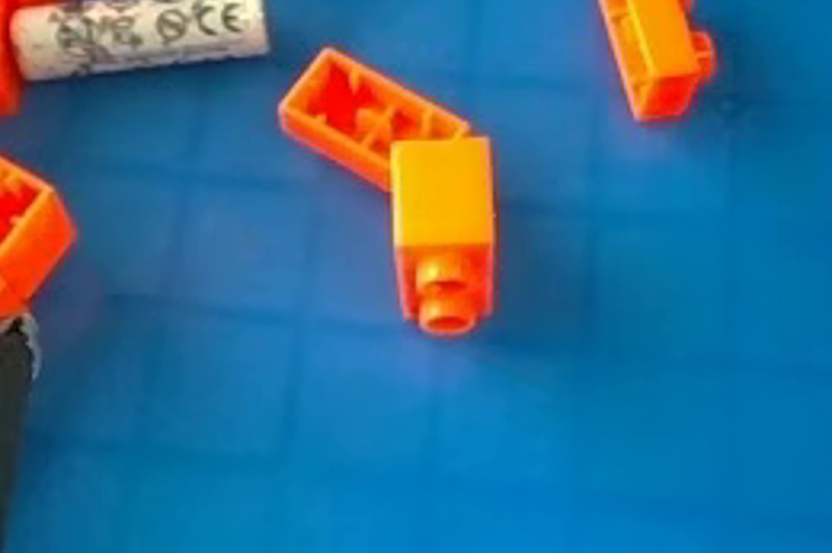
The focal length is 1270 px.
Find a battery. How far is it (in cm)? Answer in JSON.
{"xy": [139, 30], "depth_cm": 21.9}
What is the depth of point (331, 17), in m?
0.23
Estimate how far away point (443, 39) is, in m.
0.23
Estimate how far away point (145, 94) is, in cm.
22.8
